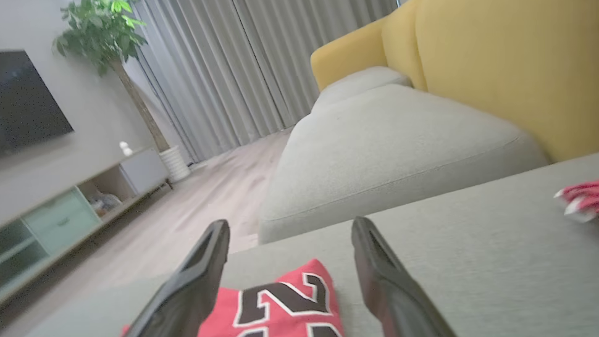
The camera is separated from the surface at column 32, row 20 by 261 centimetres.
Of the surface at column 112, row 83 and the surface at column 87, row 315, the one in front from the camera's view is the surface at column 87, row 315.
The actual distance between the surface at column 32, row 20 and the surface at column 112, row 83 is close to 82 centimetres.
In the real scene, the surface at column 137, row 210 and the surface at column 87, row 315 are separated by 274 centimetres, point to point.
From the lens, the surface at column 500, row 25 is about 62 centimetres away.
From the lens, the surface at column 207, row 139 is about 403 centimetres away.
